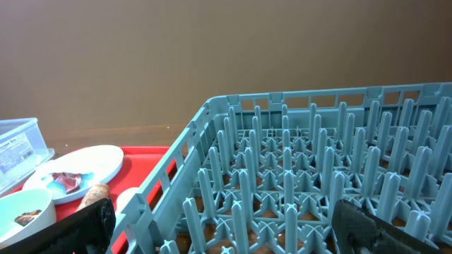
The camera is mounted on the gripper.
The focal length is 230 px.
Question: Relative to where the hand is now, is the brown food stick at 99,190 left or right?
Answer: Left.

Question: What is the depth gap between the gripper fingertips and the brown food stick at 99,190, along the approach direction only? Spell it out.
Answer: Nine inches.

